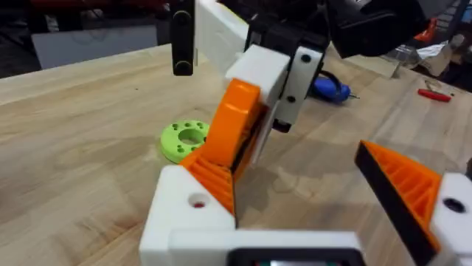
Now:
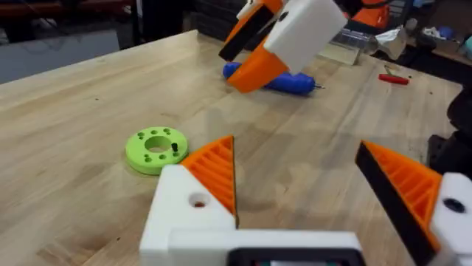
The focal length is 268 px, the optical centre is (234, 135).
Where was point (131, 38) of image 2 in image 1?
[168, 34]
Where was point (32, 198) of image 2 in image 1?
[73, 174]
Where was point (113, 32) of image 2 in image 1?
[153, 27]
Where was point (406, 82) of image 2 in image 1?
[448, 99]
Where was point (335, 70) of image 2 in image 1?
[371, 81]
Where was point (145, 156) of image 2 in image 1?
[178, 146]
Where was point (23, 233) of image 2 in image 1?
[64, 204]
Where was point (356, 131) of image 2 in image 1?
[389, 144]
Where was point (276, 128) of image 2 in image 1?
[307, 134]
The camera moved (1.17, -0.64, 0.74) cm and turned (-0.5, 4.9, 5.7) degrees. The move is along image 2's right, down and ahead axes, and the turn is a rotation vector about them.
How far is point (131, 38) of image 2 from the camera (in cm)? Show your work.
Same point in image 1: (168, 34)
Lens distortion: small
Without the rotation = (168, 34) rotated by (0.5, -4.9, -5.7) degrees = (133, 37)
Parallax in x = 133 - 131 = 2 px, too small to triangulate
Depth by eye ≈ 280.0 cm
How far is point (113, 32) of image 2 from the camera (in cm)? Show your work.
Same point in image 1: (153, 27)
Lens distortion: small
Without the rotation = (153, 27) rotated by (0.5, -4.9, -5.7) degrees = (116, 31)
Parallax in x = 116 - 113 = 3 px, too small to triangulate
Depth by eye ≈ 151.6 cm
